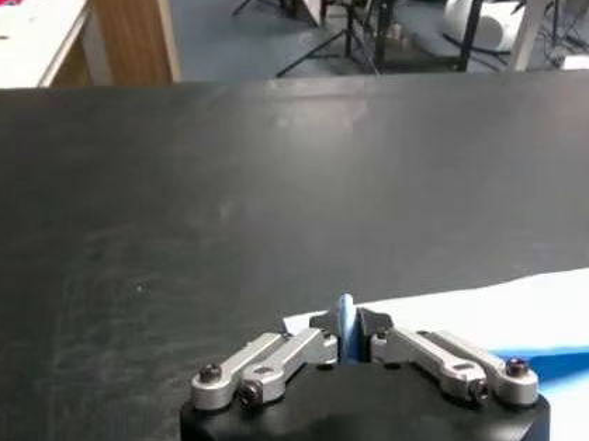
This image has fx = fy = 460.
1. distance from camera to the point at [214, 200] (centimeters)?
37.1
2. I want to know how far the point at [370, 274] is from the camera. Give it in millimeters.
313
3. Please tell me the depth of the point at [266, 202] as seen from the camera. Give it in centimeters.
36.9
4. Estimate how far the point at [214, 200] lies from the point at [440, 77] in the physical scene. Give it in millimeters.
337
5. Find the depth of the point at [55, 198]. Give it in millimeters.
370
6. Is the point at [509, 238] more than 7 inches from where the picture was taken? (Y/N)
Y.
